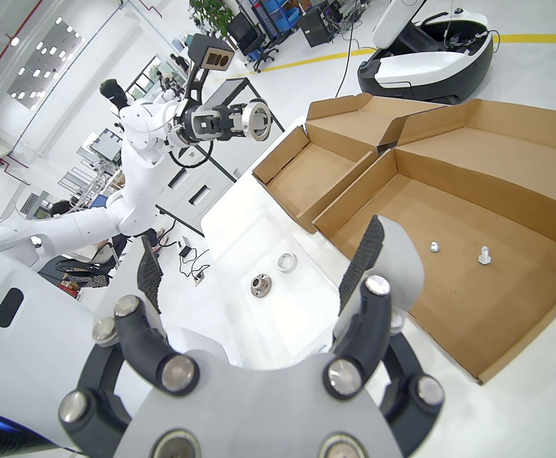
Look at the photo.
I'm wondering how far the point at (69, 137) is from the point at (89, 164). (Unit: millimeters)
It comes to 772 mm.

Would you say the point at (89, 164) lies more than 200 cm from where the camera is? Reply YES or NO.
YES.

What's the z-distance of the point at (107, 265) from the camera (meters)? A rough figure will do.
Estimated at 2.25 m.

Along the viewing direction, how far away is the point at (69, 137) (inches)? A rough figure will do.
It's about 187 in away.

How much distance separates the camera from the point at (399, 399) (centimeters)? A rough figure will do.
7 cm from the camera.

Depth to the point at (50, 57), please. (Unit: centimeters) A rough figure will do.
About 403 cm.

